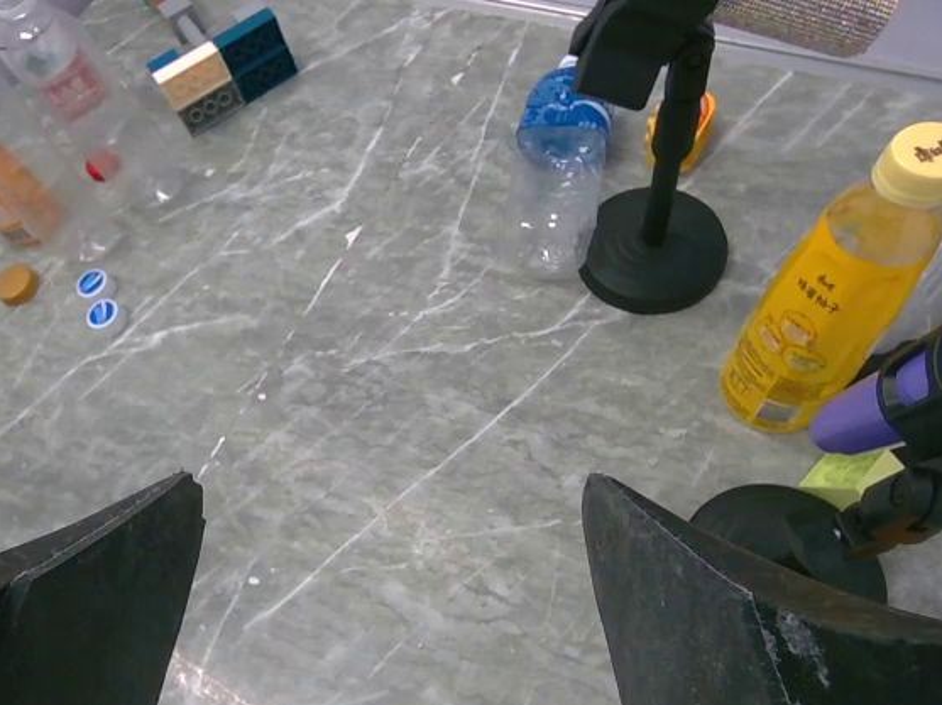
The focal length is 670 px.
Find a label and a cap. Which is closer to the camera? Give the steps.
Label: at (814, 328), depth ≈ 33.1 cm
Cap: at (907, 173), depth ≈ 25.6 cm
Comparison: 25.6 < 33.1
Answer: cap
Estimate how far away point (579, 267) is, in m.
0.51
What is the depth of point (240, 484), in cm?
49.5
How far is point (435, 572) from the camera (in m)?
0.44
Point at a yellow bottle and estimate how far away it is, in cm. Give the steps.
Position in the image: (844, 286)
Endpoints: (801, 243), (898, 311)
Size in the image = √((898 − 801)² + (311 − 243)²) = 118 px
Physical size ≈ 5.4 cm
Depth = focal length × physical size / size in the image = 670 × 5.4 / 118 = 30.7 cm
